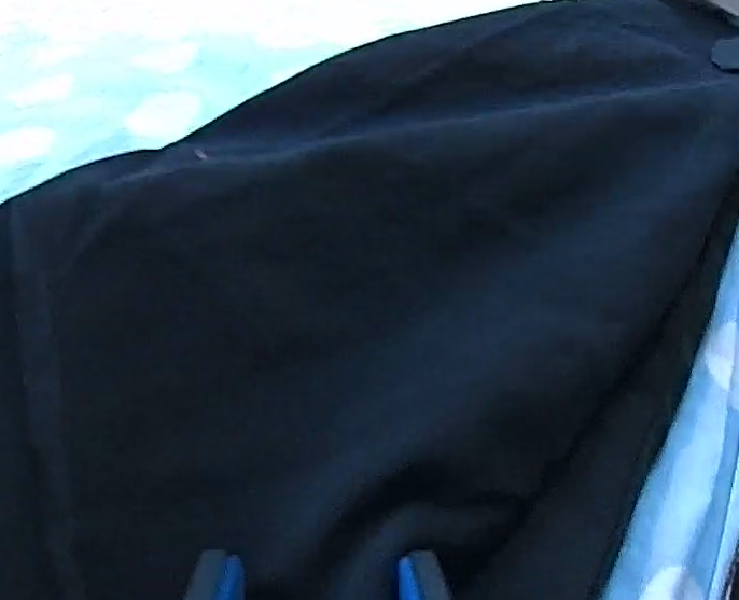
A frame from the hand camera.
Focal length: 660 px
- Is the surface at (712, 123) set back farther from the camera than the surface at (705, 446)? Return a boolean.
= True
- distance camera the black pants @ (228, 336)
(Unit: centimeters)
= 15.6
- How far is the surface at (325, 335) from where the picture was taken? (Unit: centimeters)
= 16.2
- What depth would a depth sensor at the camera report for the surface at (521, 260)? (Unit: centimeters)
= 18.9
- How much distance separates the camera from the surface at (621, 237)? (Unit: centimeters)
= 19.8
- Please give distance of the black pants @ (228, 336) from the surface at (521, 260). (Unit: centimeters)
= 8.7
